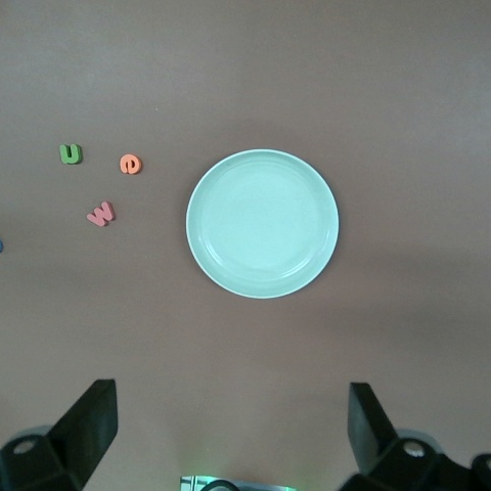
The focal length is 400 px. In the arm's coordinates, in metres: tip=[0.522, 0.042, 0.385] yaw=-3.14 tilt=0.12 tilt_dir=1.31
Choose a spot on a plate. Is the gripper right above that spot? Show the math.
Plate: pixel (263, 219)
Spot straight below the gripper: (260, 226)
Gap right in the image ~ 0.004 m
Gap up in the image ~ 0.010 m
Image right, in the arm's axes = (cos(yaw), sin(yaw)) = (cos(-3.14), sin(-3.14)) = (-1.000, -0.002)
Image up, in the arm's axes = (-sin(yaw), cos(yaw)) = (0.002, -1.000)
Move = gap right * image right + gap up * image up = 0.004 * (-1.000, -0.002) + 0.010 * (0.002, -1.000) = (-0.004, -0.010) m
Target = tip + move = (0.522, 0.042) + (-0.004, -0.010) = (0.518, 0.032) m
Distance to move = sqrt((-0.004)**2 + (-0.010)**2) = 0.011 m
Lined up (within 0.02 m)? 0.011 < 0.02, so yes
